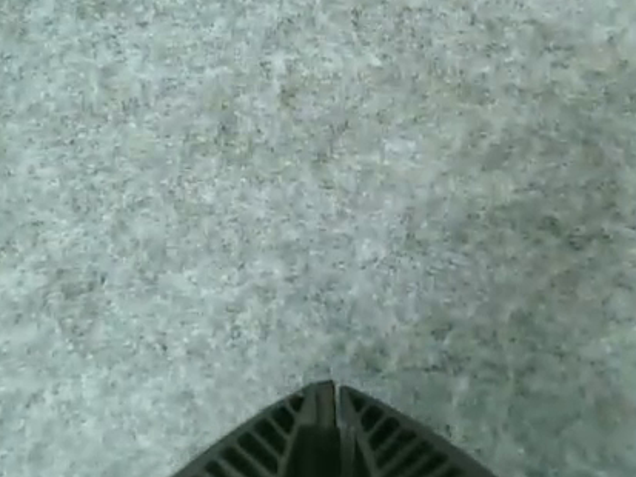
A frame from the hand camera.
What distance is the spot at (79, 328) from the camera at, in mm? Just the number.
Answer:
167
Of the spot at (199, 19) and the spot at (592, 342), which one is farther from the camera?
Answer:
spot at (199, 19)
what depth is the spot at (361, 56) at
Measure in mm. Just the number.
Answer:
184
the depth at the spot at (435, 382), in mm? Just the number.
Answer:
154
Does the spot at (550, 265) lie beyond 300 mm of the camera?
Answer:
No.
